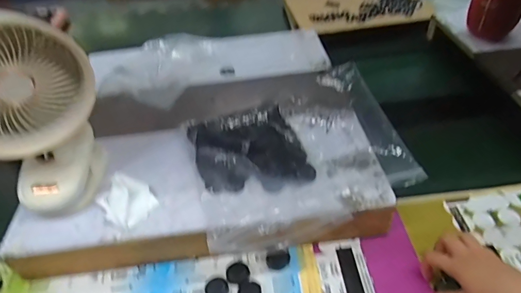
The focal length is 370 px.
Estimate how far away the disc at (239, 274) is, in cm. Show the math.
Endpoints: (226, 272), (250, 272)
Actual size ≈ 3.1 cm
Size in the image = 250 - 226 = 24 px
Distance = focal length * actual size / size in the image = 370 * 3.1 / 24 = 47.8 cm
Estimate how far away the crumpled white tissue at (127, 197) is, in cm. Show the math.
Endpoints: (112, 176), (157, 207)
Actual size ≈ 7.1 cm
Size in the image = sqrt((157 - 112)^2 + (207 - 176)^2) = 55 px
Distance = focal length * actual size / size in the image = 370 * 7.1 / 55 = 47.8 cm
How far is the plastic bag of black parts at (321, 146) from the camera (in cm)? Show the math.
Endpoints: (201, 203), (423, 169)
Actual size ≈ 31.8 cm
Size in the image = sqrt((423 - 201)^2 + (203 - 169)^2) = 225 px
Distance = focal length * actual size / size in the image = 370 * 31.8 / 225 = 52.3 cm
